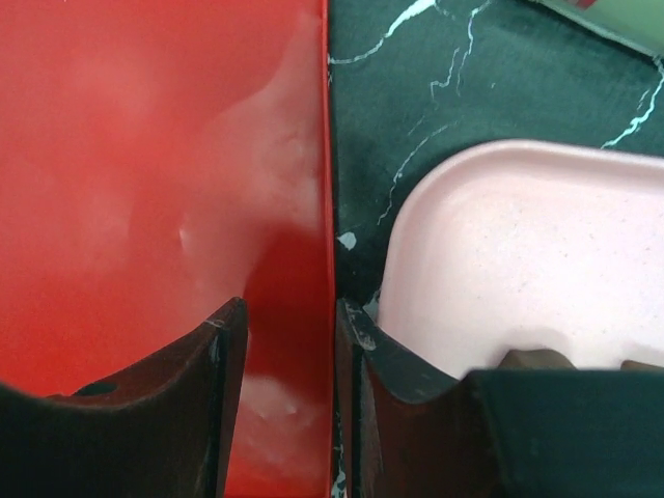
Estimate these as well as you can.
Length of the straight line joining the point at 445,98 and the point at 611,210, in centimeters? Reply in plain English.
The distance of the point at 445,98 from the point at 611,210 is about 5.9 cm.
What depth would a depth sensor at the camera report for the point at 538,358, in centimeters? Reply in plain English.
Measured from the camera, the point at 538,358 is 13.9 cm away.
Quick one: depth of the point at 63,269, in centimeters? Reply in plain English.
The depth at the point at 63,269 is 16.2 cm.
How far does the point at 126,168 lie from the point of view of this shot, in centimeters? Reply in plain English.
In this image, the depth of the point at 126,168 is roughly 15.3 cm.
